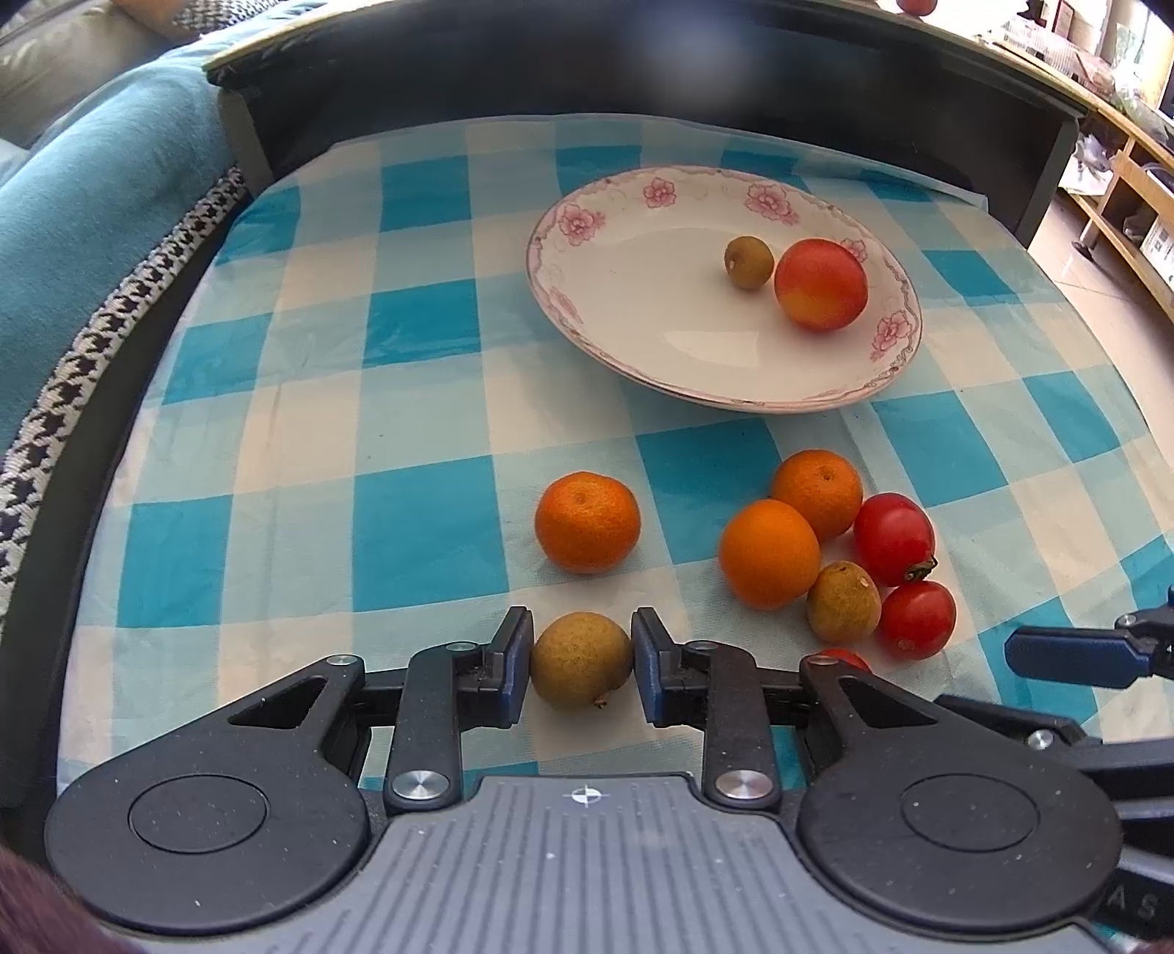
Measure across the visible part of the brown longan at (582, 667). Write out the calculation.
True span: about 2.7 cm
Edges: (582, 611), (582, 709)
Span in the image = 709 - 611 = 98 px
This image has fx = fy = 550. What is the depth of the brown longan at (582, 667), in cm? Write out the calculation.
Distance = focal length * true span / span in the image = 550 * 2.7 / 98 = 15.2 cm
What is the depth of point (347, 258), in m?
0.28
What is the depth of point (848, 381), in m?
0.21
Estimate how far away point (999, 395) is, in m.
0.23
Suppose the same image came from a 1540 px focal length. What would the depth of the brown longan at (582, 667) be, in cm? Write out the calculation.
Distance = focal length * true span / span in the image = 1540 * 2.7 / 98 = 42.4 cm
